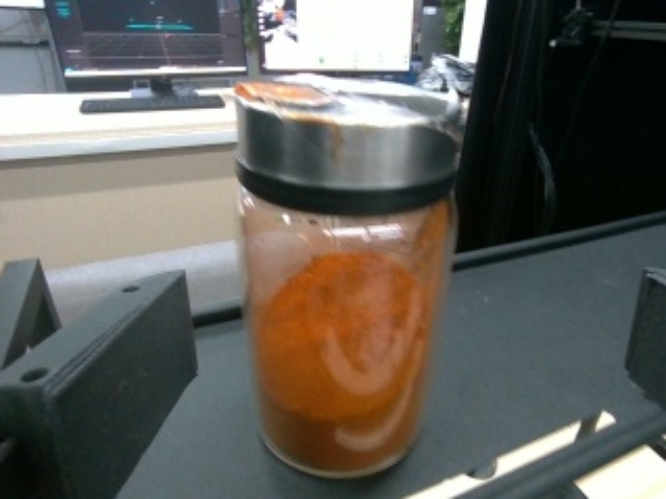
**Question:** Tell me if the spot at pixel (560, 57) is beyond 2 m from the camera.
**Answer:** nope

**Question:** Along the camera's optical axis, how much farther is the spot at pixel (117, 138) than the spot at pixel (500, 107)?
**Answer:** around 0.27 m

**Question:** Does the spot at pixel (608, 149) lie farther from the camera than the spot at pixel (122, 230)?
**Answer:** nope

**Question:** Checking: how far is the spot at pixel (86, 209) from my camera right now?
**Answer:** around 1.38 m

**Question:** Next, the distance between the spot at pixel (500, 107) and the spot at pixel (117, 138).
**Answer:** around 1.03 m

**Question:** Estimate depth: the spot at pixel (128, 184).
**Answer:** around 1.40 m

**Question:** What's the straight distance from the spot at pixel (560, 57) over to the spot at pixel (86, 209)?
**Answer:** around 1.40 m

